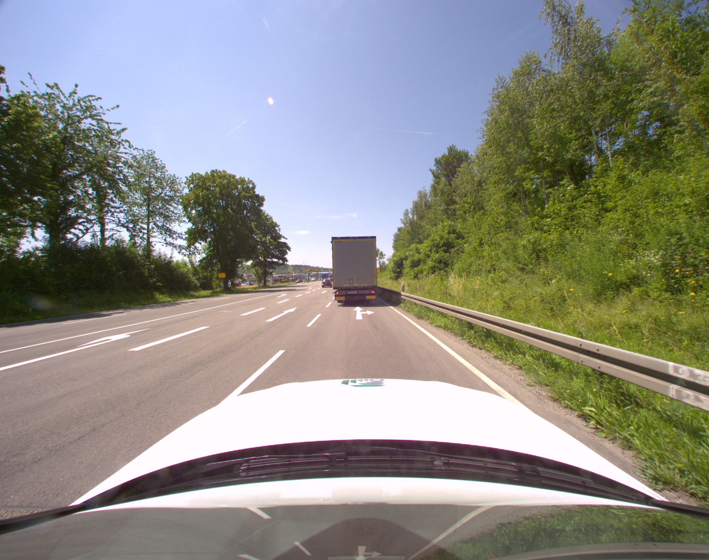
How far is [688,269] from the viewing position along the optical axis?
5.85m

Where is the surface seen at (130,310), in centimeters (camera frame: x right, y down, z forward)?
(-1350, 188, 1561)

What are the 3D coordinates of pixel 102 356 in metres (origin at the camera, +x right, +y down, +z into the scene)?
(-5.47, 1.63, 5.64)

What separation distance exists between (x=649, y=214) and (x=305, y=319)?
36.0 ft

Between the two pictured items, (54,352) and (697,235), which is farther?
(54,352)

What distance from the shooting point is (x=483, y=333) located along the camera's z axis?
5860mm

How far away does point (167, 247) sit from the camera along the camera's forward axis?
31.0 m

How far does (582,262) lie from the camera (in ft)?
24.7

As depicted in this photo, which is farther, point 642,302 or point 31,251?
point 31,251

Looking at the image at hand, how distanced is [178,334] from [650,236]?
1309 centimetres

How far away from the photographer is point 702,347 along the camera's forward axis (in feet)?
13.7

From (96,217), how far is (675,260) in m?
34.6

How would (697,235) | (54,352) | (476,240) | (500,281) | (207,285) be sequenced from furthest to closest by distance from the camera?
1. (207,285)
2. (476,240)
3. (500,281)
4. (54,352)
5. (697,235)

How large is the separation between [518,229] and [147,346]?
16910 mm

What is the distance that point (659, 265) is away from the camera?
620cm

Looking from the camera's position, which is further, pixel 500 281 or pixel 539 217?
pixel 539 217

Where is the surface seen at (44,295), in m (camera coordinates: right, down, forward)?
(-20.78, 1.12, 17.53)

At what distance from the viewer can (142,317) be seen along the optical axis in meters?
12.2

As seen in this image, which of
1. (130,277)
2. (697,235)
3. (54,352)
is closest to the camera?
(697,235)

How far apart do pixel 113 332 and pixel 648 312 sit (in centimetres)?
1391

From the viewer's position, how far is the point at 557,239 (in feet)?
37.5

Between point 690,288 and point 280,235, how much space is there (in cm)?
6378

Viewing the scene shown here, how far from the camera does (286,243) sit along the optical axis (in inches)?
2449
